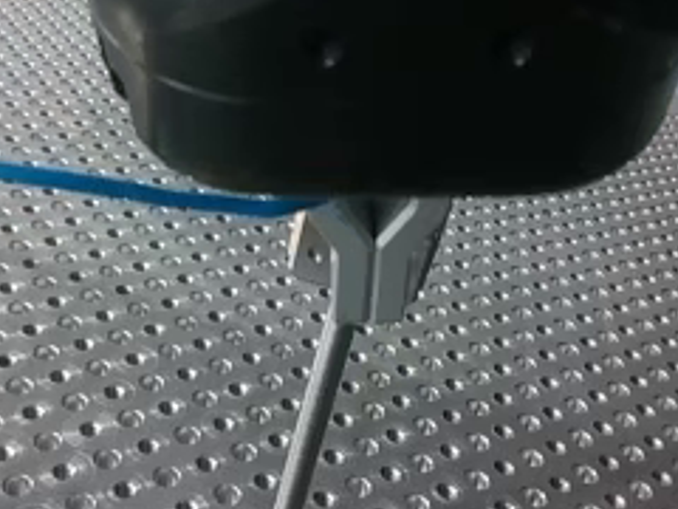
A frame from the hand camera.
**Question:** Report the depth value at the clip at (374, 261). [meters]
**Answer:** 0.153

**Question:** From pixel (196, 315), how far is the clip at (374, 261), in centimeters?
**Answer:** 20.6

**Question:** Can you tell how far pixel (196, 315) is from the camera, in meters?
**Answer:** 0.347

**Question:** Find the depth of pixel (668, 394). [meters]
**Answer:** 0.374

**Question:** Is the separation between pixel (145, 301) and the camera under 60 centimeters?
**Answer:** Yep

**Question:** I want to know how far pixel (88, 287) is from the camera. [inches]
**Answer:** 13.7

